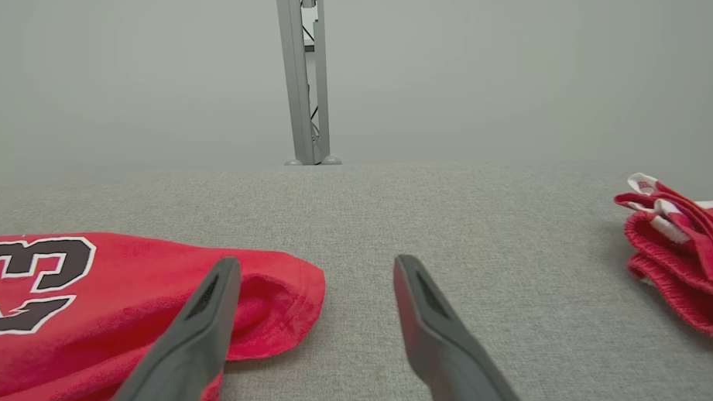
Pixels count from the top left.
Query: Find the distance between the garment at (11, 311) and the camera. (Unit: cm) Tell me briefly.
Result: Depth: 16.9 centimetres.
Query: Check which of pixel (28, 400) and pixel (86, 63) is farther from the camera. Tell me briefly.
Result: The farther one is pixel (86, 63).
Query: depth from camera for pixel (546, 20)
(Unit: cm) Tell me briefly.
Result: Looks like 62.2 centimetres.
